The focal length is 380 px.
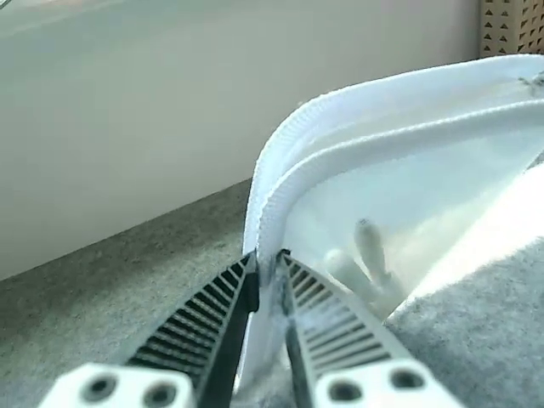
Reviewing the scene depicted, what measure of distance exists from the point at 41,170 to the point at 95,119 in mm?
83

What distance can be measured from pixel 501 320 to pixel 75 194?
0.440 metres

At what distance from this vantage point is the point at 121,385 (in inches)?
2.92

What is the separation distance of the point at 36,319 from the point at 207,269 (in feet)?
0.592

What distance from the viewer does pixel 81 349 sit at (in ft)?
1.144

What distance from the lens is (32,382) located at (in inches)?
12.93

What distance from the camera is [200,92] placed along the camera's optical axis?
437 millimetres

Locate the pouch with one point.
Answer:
[408,162]

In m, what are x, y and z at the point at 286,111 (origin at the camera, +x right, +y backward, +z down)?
(0.018, -0.484, -0.114)

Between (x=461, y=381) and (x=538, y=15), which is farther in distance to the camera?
(x=538, y=15)

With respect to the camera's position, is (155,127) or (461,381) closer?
(461,381)

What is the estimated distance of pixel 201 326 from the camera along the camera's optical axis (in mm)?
98

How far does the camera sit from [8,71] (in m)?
0.367

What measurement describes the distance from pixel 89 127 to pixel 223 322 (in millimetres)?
382

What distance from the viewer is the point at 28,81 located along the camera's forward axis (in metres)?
0.377

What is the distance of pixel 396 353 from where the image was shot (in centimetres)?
8.3

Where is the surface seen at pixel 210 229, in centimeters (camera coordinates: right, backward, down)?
(-7.4, -46.5, 3.3)

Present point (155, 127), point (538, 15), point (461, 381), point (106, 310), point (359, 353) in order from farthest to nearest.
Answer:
point (538, 15), point (155, 127), point (106, 310), point (461, 381), point (359, 353)
